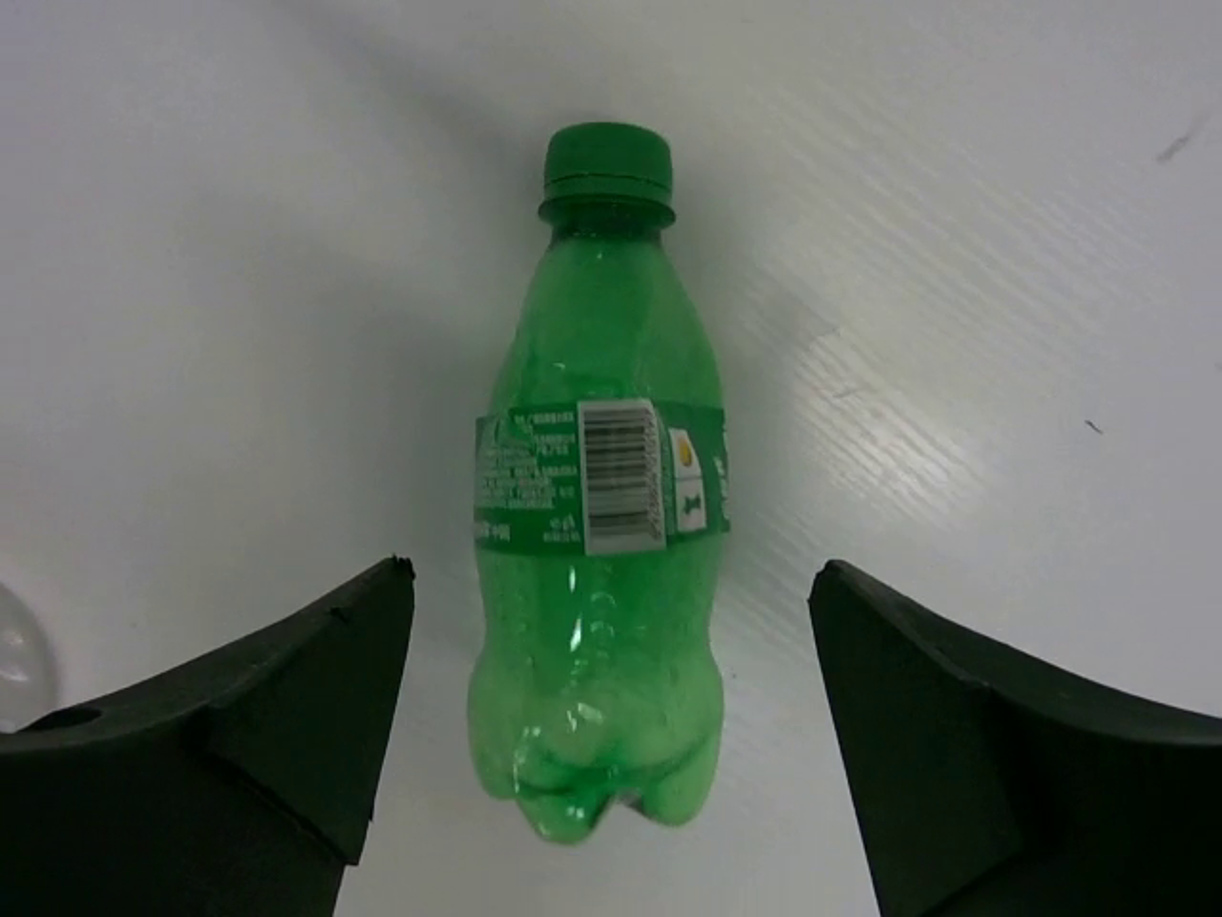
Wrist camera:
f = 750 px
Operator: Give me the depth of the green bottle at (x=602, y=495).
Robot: Its depth is about 15.0 centimeters.
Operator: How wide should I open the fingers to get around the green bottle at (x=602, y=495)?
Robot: Around 5.5 centimeters across.
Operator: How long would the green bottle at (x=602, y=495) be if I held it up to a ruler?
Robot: Approximately 15.4 centimeters.
